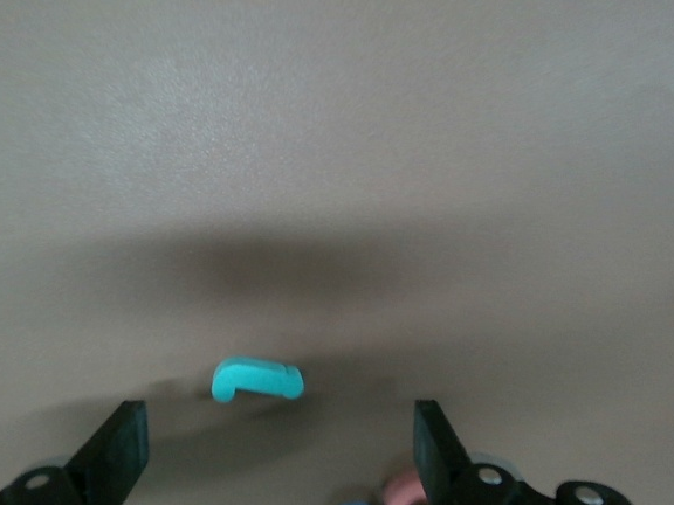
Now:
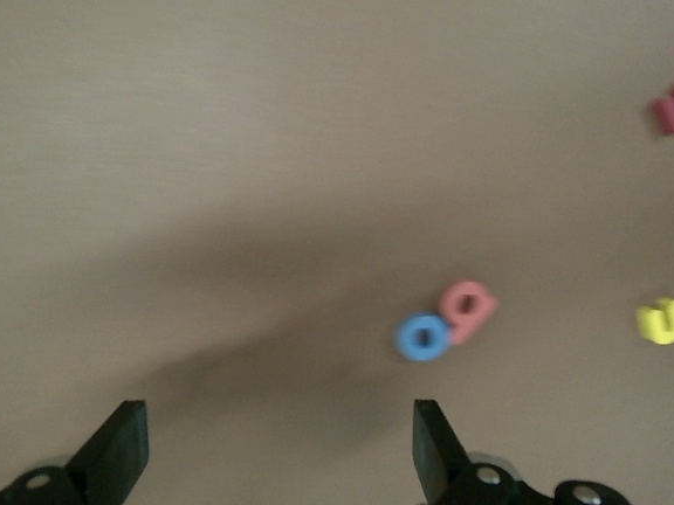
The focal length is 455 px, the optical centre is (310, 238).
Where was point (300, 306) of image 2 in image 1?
[204, 479]
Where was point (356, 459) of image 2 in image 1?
out of view
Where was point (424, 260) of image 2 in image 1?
[378, 443]
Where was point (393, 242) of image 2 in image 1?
[342, 416]
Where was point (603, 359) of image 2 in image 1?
out of view
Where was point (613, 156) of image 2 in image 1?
[650, 347]
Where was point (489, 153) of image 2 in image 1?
[488, 322]
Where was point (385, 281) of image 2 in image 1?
[323, 463]
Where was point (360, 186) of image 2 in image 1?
[311, 340]
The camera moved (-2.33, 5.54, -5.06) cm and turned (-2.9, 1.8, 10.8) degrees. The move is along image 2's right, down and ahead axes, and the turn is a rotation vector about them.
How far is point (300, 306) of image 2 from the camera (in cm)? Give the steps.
Match in image 1: (204, 479)
Lens distortion: small
Without the rotation = (204, 479) rotated by (2.9, -1.8, -10.8) degrees = (236, 468)
Shift in y = 468 - 306 = 162 px
Pixels from centre = 468 - 238 = 230 px
Depth = (focal length * move down - pixels from centre * move ahead) / shift = (455 * 5.54 - 230 * (-5.06)) / 162 = (2520.7 - (-1163.8)) / 162 = 3684.5 / 162 = 22.7 cm
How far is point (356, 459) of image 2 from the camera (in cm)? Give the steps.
Match in image 1: out of view, so can't triangulate
Depth by eye ≈ 24.0 cm
